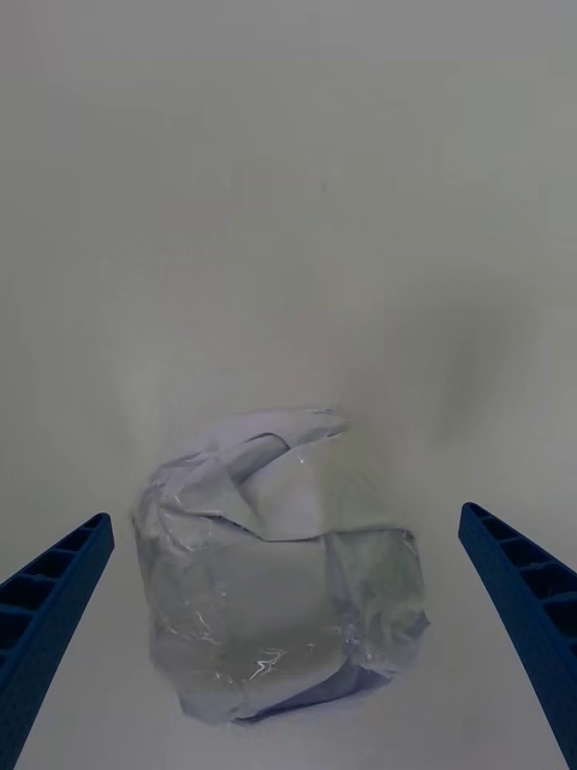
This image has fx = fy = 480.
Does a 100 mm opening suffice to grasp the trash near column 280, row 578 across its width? Yes.
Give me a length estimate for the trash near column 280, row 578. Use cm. 9
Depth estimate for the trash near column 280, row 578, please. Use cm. 9
